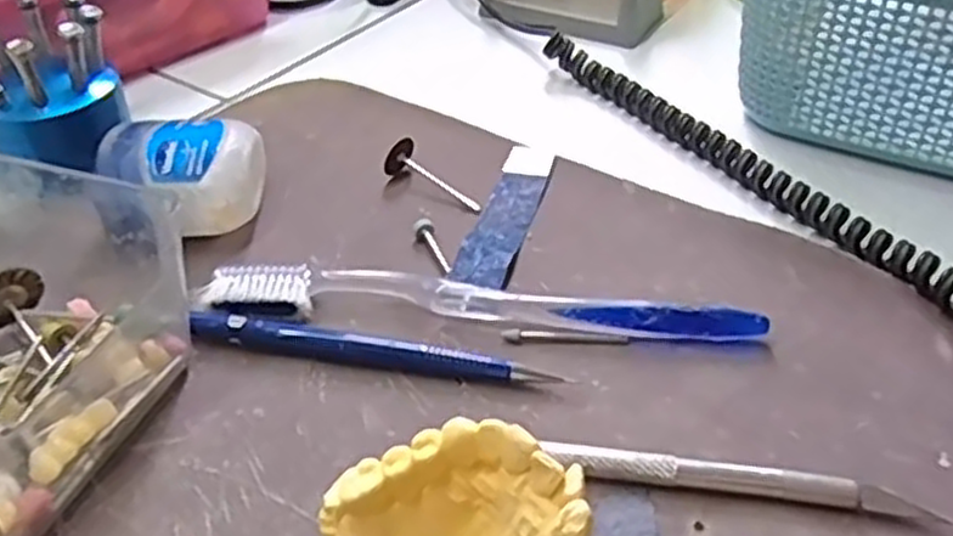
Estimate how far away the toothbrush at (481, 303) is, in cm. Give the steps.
Edge pixels: (209, 281), (771, 325)
Physical size across the line of sight ≈ 19.3 cm
Apparent size = √((771 - 209)² + (325 - 281)²) = 564 px
Focal length ≈ 870 px
Depth = focal length × physical size / apparent size = 870 × 19.3 / 564 = 29.8 cm
